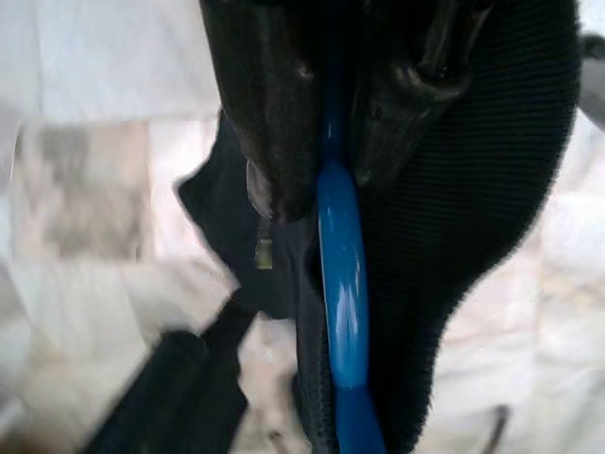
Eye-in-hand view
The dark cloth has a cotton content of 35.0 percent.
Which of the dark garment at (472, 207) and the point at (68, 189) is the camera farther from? The point at (68, 189), by depth.
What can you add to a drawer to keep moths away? Cedar blocks or lavender sachets
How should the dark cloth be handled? Grip it gently, without snagging or stretching it
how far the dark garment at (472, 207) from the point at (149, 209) Estimated: 35 inches.
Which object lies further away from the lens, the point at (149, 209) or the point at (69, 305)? The point at (69, 305) lies farther out.
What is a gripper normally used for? Grasping and holding things
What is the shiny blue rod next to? The shiny blue rod is next to the black ribbed fabric.
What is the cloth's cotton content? The cloth's cotton content is 35.0 percent.
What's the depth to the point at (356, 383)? It's 3 inches away.
